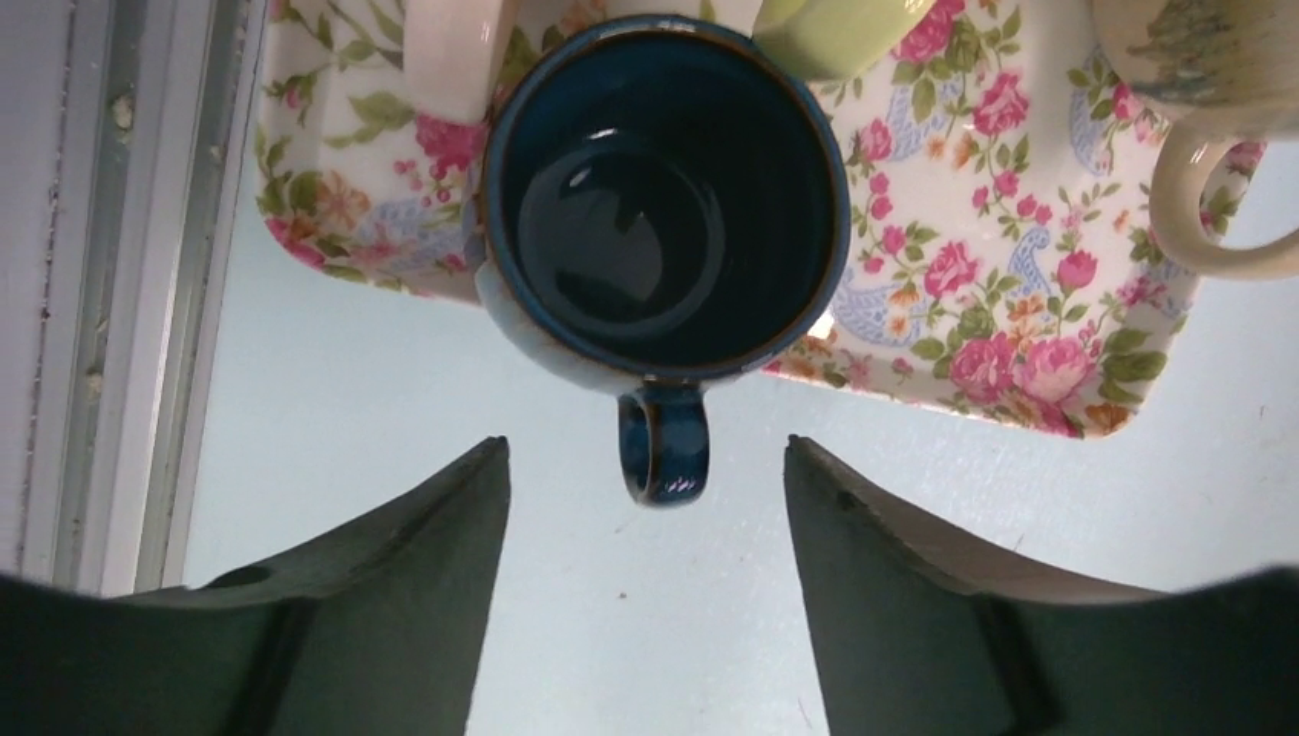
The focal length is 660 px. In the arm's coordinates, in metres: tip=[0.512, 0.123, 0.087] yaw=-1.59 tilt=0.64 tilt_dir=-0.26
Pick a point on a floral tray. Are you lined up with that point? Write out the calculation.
Floral tray: pixel (1008, 315)
Spot straight below the gripper: (647, 453)
Offset right in the image: about 0.140 m
Offset up in the image: about 0.016 m
Image right, in the arm's axes = (cos(yaw), sin(yaw)) = (cos(-1.59), sin(-1.59)) = (-0.019, -1.000)
Image up, in the arm's axes = (-sin(yaw), cos(yaw)) = (1.000, -0.019)
Move = offset right * image right + offset up * image up = 0.140 * (-0.019, -1.000) + 0.016 * (1.000, -0.019) = (0.013, -0.140) m
Target = tip + move = (0.512, 0.123) + (0.013, -0.140) = (0.525, -0.017) m
Distance to move = sqrt(0.013^2 + (-0.140)^2) = 0.141 m
Lined up (within 0.02 m)? 0.141 >= 0.02, so no
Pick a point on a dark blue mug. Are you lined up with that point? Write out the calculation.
Dark blue mug: pixel (660, 210)
Spot straight below the gripper: (647, 453)
Offset right in the image: about 0.009 m
Offset up in the image: about 0.052 m
Image right, in the arm's axes = (cos(yaw), sin(yaw)) = (cos(-1.59), sin(-1.59)) = (-0.019, -1.000)
Image up, in the arm's axes = (-sin(yaw), cos(yaw)) = (1.000, -0.019)
Move = offset right * image right + offset up * image up = 0.009 * (-0.019, -1.000) + 0.052 * (1.000, -0.019) = (0.052, -0.010) m
Target = tip + move = (0.512, 0.123) + (0.052, -0.010) = (0.564, 0.113) m
Distance to move = sqrt(0.052^2 + (-0.010)^2) = 0.053 m
Lined up (within 0.02 m)? 0.053 >= 0.02, so no
